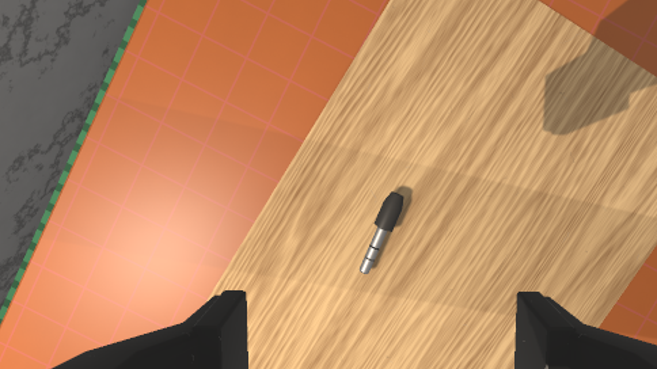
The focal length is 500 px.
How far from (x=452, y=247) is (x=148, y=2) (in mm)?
232

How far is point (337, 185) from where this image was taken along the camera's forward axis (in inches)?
11.82

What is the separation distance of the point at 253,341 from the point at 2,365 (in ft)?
0.53

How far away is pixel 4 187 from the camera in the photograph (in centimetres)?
83.4

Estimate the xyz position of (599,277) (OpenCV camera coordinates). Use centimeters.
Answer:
(16.4, 5.7, 29.2)

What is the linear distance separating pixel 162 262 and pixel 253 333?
7.1 centimetres

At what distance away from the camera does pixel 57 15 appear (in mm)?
743

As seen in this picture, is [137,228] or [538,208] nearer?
[538,208]

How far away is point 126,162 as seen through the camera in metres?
0.31

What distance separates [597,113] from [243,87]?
210 mm

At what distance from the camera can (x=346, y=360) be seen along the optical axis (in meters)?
0.31

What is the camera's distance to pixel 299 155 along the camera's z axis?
300 mm

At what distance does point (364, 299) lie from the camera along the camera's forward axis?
30.7 centimetres

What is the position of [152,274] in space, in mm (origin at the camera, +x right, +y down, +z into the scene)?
(-108, 56, 319)

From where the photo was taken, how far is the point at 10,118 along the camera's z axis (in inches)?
30.04
